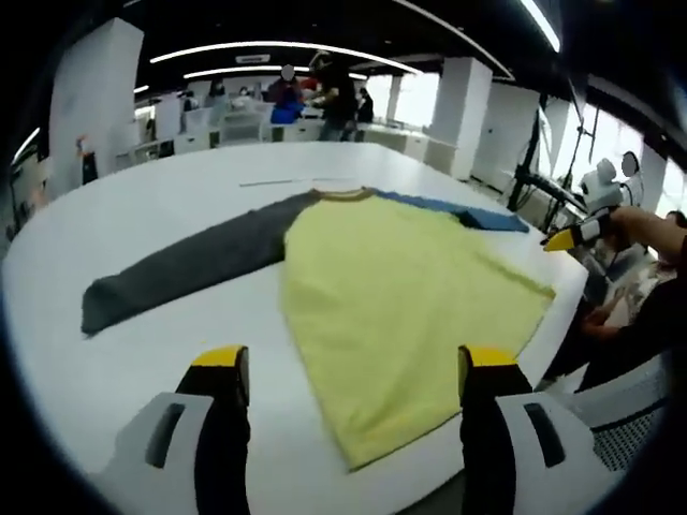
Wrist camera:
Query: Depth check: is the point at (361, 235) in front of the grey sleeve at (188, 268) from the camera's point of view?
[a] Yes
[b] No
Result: b
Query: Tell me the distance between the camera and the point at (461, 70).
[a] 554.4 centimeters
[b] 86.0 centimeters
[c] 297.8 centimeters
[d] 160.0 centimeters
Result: c
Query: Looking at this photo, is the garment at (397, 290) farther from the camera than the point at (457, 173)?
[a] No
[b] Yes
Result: a
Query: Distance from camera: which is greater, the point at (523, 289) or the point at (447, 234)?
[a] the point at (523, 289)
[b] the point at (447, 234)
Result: b
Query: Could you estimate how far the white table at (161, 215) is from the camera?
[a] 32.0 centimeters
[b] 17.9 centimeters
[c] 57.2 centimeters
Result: a
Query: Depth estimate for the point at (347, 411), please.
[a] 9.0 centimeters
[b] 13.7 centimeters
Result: b
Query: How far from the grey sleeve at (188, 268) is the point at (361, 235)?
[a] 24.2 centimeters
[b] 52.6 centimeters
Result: a
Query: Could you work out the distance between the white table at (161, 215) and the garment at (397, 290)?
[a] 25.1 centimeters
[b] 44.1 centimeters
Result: b
